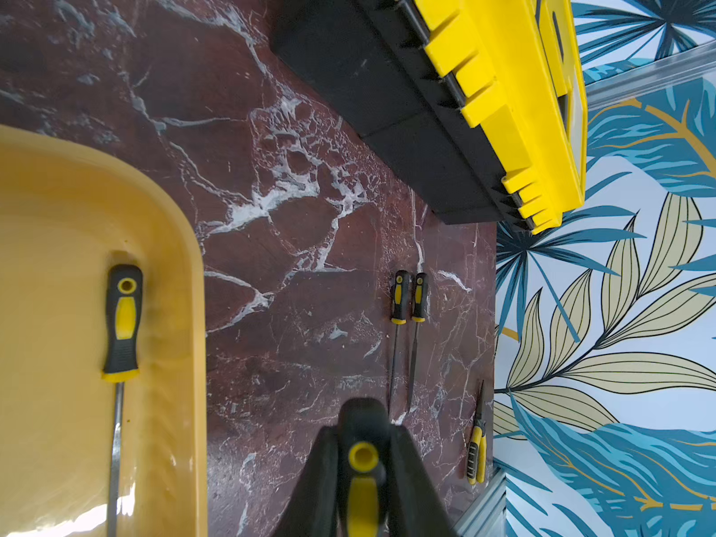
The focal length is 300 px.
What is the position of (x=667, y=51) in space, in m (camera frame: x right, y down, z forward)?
(0.515, -0.338, 0.490)

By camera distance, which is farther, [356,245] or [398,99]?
[356,245]

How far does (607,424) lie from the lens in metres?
0.549

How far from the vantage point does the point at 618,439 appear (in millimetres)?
537

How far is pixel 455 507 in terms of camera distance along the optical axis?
0.492 m

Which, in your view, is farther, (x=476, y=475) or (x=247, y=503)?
(x=476, y=475)

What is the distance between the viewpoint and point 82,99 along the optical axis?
169mm

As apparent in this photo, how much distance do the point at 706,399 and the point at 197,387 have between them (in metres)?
0.716

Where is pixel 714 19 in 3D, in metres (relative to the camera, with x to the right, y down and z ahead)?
(0.523, -0.342, 0.431)

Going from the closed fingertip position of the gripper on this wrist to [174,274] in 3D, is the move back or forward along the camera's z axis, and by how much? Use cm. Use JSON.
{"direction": "forward", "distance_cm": 6.4}

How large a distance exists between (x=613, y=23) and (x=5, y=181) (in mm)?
721

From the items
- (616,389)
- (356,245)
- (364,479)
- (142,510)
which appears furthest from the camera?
(616,389)

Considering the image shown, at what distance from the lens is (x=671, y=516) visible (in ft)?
1.589

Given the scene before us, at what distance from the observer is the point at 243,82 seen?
0.238m

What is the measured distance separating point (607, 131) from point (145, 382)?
791mm

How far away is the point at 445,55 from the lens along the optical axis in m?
0.193

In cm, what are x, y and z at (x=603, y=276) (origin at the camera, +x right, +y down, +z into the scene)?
(46.6, 1.4, 56.5)

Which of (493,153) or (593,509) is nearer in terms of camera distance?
(493,153)

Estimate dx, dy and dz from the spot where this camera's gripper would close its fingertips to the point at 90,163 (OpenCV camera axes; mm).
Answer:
(-110, -90, 27)

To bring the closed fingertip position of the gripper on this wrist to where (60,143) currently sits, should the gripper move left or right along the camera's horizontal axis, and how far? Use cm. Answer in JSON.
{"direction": "left", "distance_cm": 11.5}

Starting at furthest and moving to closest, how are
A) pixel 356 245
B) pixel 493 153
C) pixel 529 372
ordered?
pixel 529 372
pixel 356 245
pixel 493 153

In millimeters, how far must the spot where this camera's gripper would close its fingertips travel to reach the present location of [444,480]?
473

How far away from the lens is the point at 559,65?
0.866 ft

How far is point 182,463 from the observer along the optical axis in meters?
0.158

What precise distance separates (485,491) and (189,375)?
0.669 meters

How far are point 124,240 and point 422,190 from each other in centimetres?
32.6

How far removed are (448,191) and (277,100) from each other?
22.3 cm
